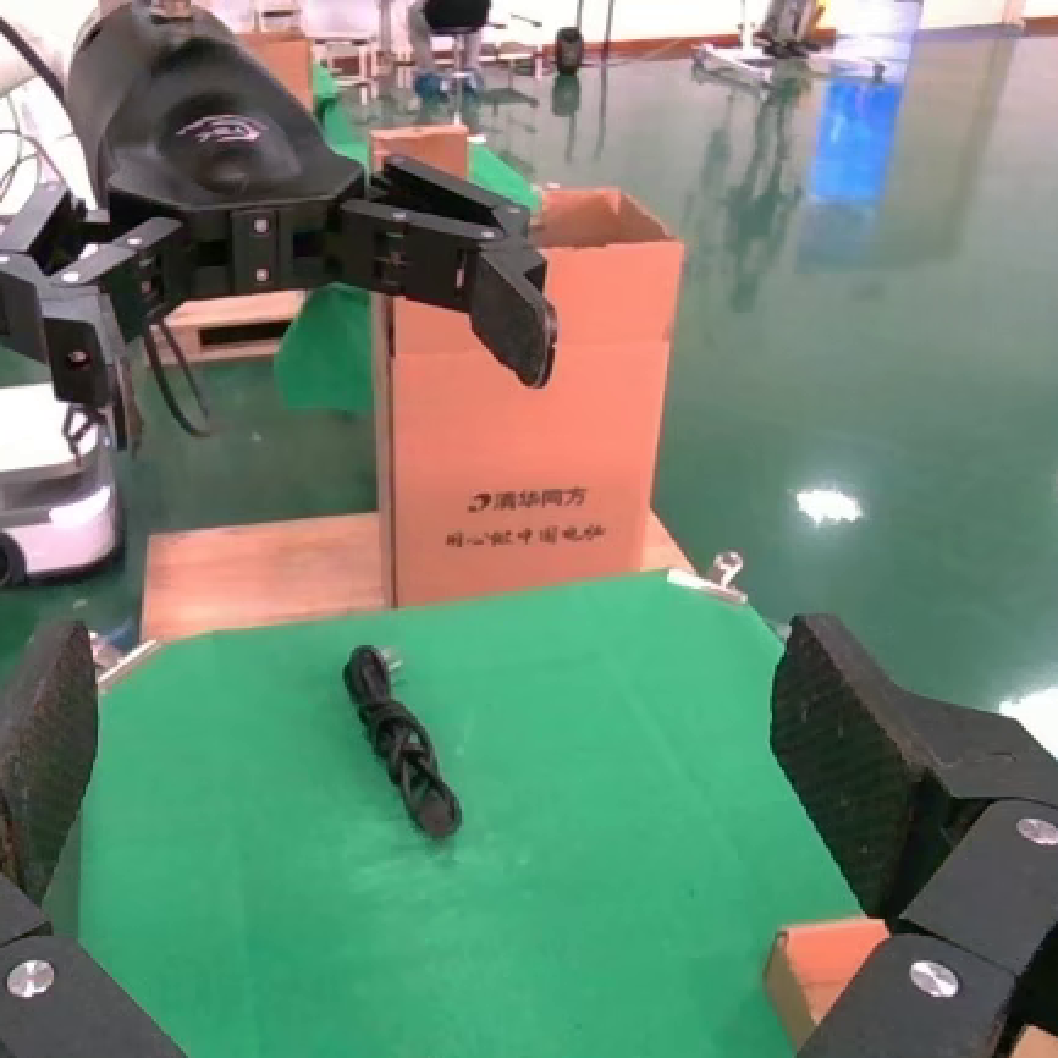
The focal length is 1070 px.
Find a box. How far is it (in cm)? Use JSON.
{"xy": [514, 463], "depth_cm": 140.2}
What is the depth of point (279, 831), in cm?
76.6
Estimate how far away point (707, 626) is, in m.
0.96
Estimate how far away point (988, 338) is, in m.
2.61
